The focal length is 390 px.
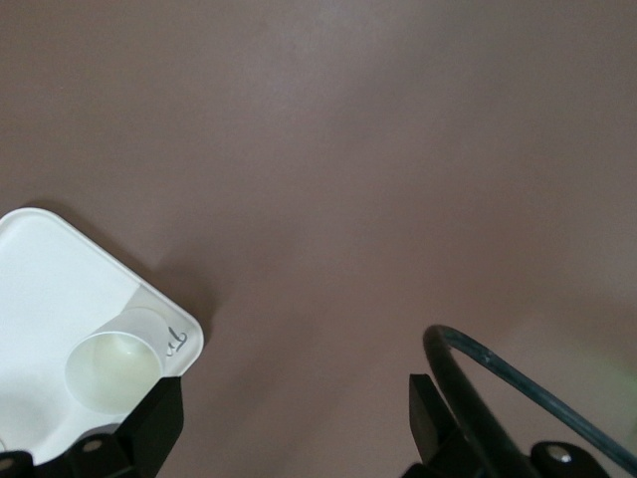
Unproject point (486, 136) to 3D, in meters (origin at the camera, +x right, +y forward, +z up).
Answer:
(0.181, 0.419, 0.114)

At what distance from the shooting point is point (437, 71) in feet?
1.303

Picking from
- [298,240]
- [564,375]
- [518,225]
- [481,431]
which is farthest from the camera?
[564,375]

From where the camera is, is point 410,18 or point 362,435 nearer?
point 410,18

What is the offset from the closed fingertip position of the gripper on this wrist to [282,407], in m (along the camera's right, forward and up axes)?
(-0.033, 0.274, -0.131)

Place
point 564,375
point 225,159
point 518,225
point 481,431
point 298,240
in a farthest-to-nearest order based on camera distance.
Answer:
1. point 564,375
2. point 518,225
3. point 298,240
4. point 225,159
5. point 481,431

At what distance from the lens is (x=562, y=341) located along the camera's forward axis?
0.489 meters

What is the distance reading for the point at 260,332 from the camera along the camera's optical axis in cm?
41.6

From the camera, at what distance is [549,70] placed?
418mm

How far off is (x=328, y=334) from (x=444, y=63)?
1.029 feet

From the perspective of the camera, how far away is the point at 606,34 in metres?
0.421

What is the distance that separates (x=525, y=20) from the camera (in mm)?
403

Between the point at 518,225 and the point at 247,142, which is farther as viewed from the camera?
the point at 518,225

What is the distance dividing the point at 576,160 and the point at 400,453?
41.1 centimetres

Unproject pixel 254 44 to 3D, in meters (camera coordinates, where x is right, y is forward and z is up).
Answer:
(-0.063, 0.363, 0.186)

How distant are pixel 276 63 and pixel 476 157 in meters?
0.234

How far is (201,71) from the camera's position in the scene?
1.178 ft

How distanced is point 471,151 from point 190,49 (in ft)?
0.995

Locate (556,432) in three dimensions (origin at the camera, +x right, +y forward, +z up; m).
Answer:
(0.318, 0.514, -0.259)

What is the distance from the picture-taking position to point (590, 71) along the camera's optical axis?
42.6cm

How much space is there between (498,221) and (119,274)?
40.9 cm

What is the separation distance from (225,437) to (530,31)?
0.556m

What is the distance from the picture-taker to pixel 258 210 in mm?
392

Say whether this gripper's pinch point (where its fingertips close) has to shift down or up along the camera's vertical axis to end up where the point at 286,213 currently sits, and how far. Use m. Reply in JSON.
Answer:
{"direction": "up", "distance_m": 0.088}

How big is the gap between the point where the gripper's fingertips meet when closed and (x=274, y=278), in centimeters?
24.8

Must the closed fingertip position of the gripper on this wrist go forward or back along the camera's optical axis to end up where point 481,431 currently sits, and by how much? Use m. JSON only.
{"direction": "back", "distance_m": 0.073}

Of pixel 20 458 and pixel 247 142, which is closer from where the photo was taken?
pixel 20 458
